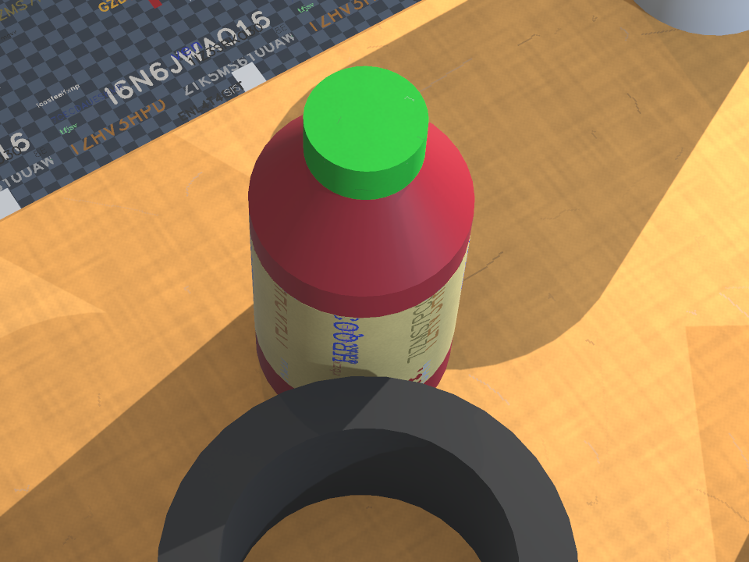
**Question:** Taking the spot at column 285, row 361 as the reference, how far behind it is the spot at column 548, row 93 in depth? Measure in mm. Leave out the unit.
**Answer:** 80

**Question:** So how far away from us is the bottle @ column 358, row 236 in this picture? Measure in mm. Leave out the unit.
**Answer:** 432

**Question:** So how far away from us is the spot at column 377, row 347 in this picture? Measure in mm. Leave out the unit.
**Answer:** 466

